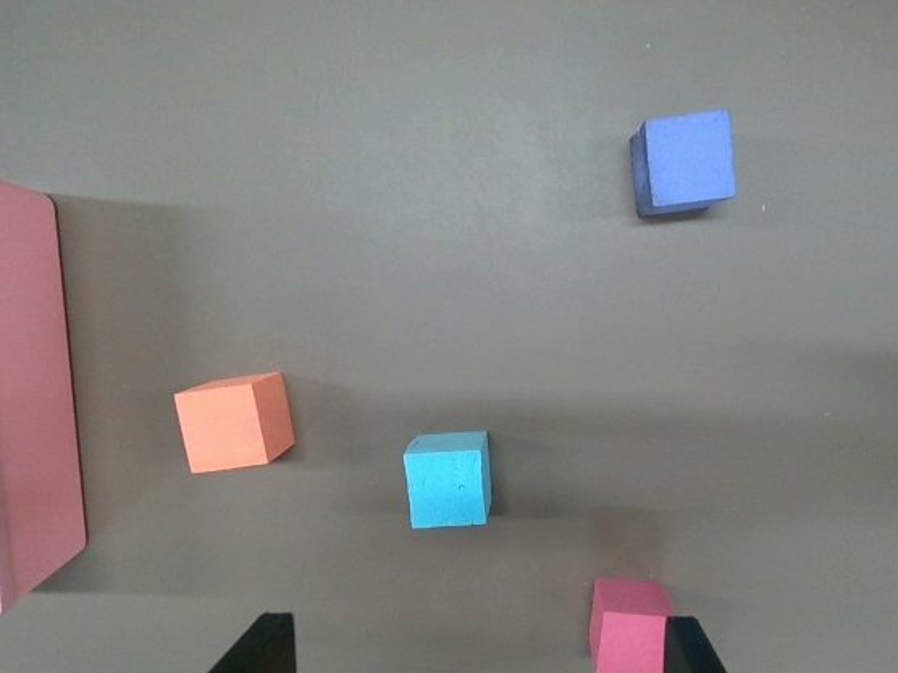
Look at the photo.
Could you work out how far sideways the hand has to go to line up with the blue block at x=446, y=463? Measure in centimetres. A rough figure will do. 5 centimetres left, roughly.
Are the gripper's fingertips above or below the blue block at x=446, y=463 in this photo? The gripper's fingertips appear below the blue block at x=446, y=463 in the photo.
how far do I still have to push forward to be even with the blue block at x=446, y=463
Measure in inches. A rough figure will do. 12 inches or so.
